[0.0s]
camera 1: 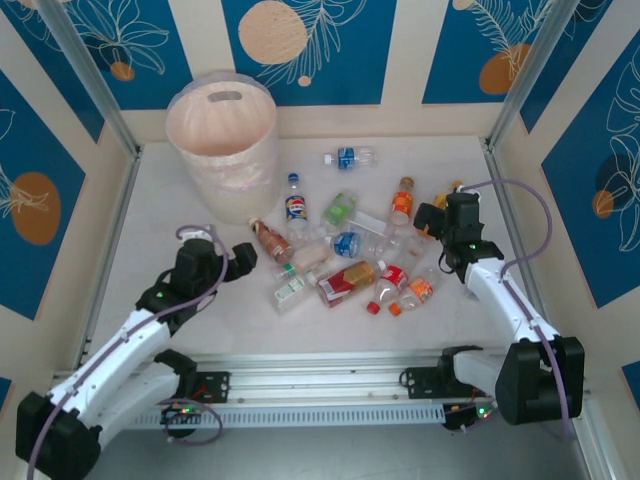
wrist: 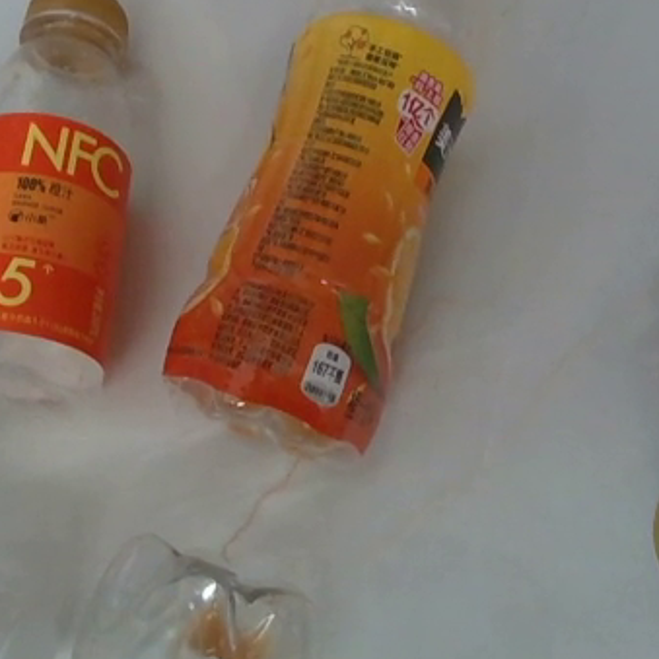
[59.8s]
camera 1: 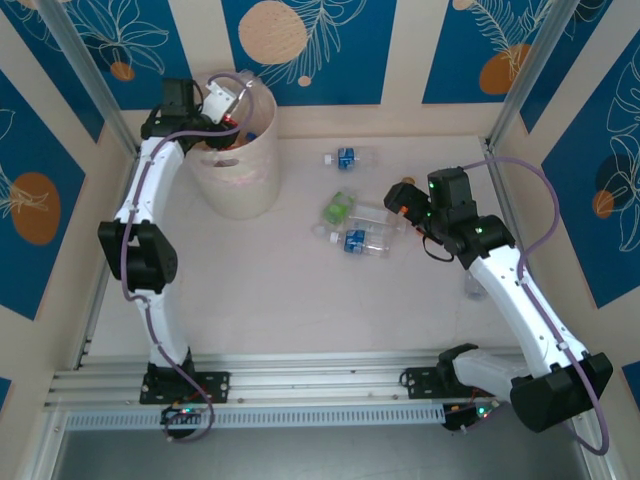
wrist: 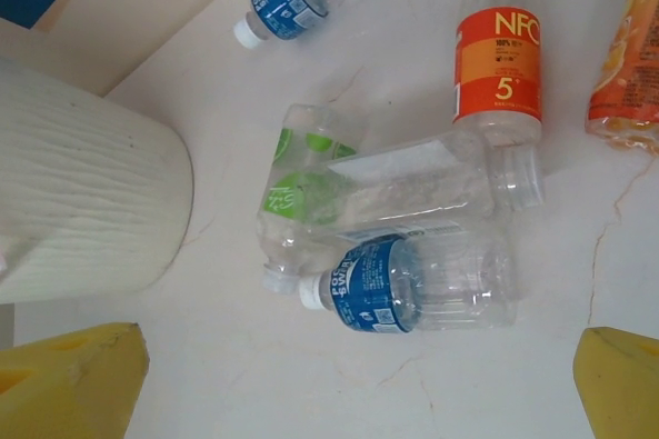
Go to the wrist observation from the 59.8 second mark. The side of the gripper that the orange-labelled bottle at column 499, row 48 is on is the right.
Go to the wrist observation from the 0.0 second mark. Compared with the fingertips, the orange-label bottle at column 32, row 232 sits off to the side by 7 cm left.
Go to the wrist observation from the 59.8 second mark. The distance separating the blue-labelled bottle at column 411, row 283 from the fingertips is 21 cm.
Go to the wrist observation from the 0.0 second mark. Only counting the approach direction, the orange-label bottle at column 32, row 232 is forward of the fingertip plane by 13 cm.
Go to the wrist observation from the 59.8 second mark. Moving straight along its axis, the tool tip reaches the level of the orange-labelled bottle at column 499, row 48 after 23 cm.
